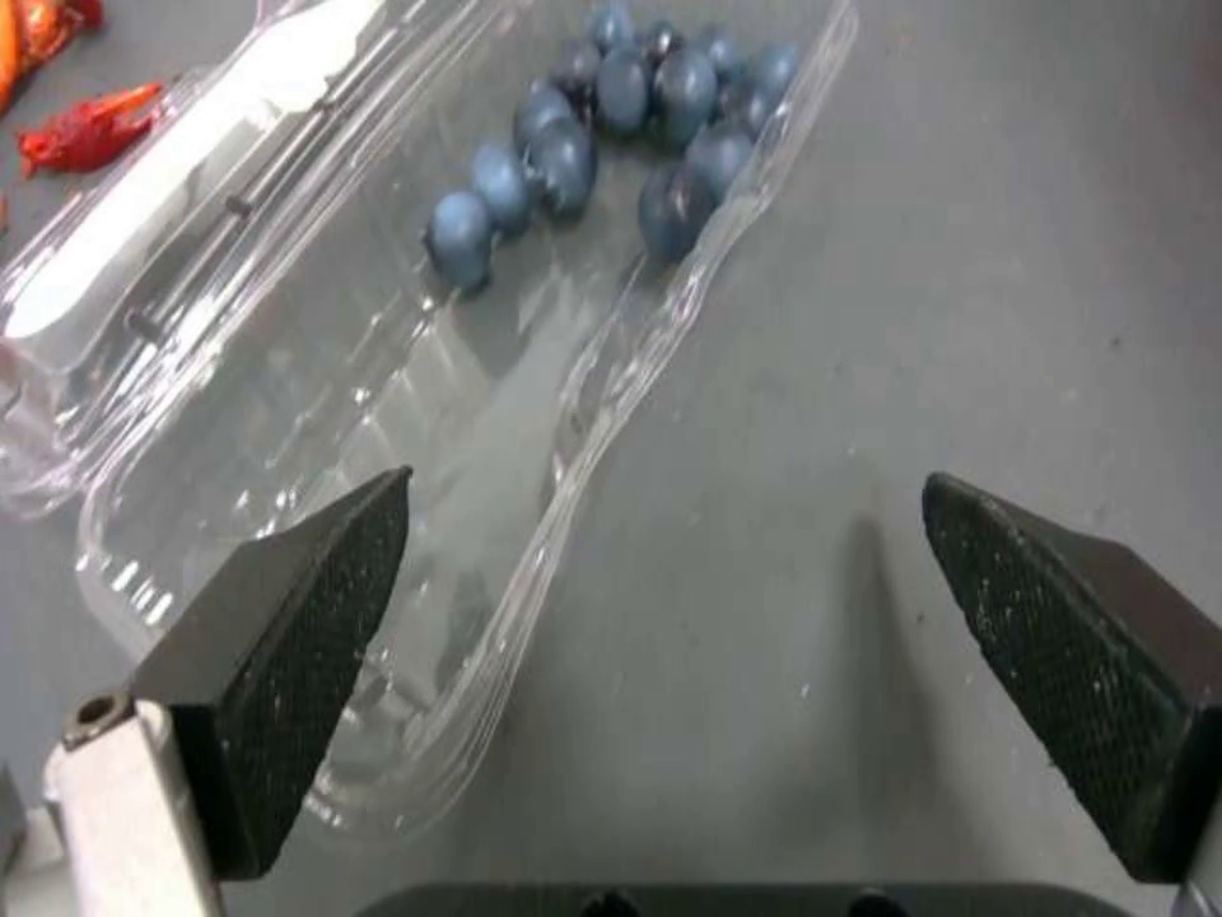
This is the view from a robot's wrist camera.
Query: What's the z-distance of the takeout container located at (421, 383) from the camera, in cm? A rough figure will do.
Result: 17 cm
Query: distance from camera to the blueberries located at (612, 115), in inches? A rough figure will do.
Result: 7 in
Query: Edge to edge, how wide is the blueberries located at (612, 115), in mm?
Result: 16 mm
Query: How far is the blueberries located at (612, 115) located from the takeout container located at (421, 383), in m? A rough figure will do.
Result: 0.09 m
